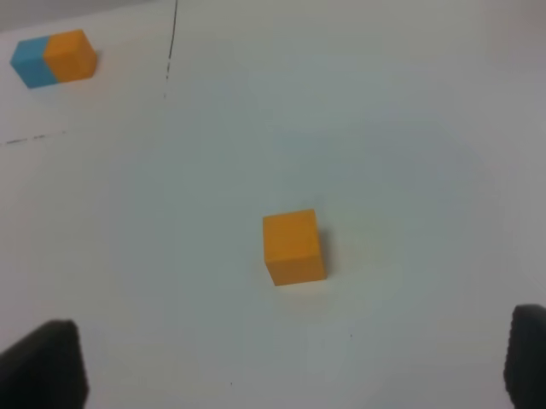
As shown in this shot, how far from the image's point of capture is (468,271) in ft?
1.09

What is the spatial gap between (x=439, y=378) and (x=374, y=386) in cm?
3.7

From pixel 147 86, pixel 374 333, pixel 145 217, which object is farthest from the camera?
pixel 147 86

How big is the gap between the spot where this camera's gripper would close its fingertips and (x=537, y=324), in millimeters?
52

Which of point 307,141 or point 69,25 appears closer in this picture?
point 307,141

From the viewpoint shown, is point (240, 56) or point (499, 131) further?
point (240, 56)

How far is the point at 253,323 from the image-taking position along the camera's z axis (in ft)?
1.08

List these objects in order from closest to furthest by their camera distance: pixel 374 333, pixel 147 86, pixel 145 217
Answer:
pixel 374 333
pixel 145 217
pixel 147 86

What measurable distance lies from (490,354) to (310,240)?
0.12m

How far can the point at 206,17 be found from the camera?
0.56 m

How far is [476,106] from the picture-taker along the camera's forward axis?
1.379 ft

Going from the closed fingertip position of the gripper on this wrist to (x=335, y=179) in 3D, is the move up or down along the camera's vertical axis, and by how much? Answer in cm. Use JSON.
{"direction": "up", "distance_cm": 5.2}

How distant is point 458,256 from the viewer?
0.34 metres

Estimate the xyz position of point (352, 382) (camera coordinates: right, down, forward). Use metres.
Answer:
(0.047, 0.101, 0.299)

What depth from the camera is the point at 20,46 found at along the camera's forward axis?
19.94 inches

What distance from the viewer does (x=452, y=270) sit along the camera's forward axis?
0.33 meters

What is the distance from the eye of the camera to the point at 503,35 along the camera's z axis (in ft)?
1.54

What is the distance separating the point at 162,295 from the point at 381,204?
168 mm

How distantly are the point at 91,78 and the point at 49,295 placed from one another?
0.798 feet

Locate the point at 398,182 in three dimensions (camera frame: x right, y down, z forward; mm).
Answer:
(95, -19, 383)

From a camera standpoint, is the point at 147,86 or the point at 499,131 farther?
the point at 147,86

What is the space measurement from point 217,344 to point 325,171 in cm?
15.7

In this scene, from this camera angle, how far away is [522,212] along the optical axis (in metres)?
0.35

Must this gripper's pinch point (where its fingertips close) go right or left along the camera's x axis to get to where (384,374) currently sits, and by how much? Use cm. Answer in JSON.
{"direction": "right", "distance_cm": 6.1}

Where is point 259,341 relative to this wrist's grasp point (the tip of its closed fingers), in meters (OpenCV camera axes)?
(-0.012, 0.053, 0.202)

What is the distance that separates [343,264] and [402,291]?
42 mm

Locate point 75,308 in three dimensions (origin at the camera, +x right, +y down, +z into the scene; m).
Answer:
(-0.134, 0.069, 0.355)
